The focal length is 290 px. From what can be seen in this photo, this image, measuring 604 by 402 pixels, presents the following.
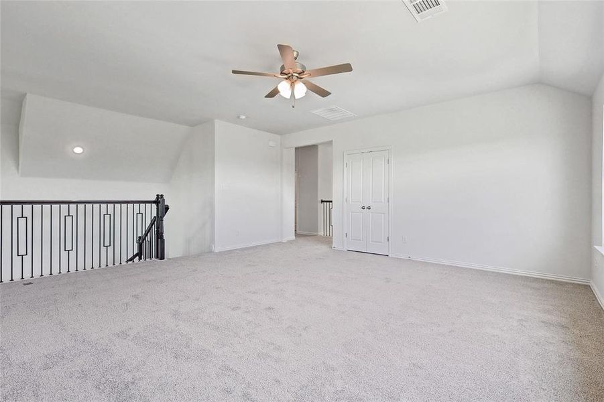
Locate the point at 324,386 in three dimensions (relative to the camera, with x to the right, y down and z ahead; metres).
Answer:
(0.14, 1.12, 1.75)

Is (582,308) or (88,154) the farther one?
(88,154)

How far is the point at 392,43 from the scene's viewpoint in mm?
3031

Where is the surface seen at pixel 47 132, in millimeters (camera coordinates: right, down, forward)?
(-4606, -1243, 5250)

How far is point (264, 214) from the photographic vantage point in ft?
23.3

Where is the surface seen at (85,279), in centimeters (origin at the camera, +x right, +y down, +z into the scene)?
(-291, 106, 390)

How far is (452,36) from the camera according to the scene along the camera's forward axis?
291 centimetres

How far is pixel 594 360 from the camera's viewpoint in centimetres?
205

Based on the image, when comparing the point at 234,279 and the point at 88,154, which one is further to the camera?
the point at 88,154

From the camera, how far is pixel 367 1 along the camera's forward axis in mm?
2393

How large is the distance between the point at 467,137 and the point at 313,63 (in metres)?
2.92

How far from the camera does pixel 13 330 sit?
2.42m

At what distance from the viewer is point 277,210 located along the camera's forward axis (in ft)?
24.4

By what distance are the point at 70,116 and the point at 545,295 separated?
7.69m

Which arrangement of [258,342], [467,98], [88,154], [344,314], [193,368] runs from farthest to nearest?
[88,154]
[467,98]
[344,314]
[258,342]
[193,368]

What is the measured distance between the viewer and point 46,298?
318 cm

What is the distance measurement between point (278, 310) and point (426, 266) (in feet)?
9.57

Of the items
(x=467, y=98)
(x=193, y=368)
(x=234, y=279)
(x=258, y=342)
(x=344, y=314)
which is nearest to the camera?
(x=193, y=368)

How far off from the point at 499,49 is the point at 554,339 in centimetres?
288

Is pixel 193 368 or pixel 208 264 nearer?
pixel 193 368

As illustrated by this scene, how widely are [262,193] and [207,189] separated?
135 centimetres

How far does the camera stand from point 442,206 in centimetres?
498

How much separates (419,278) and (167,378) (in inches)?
133
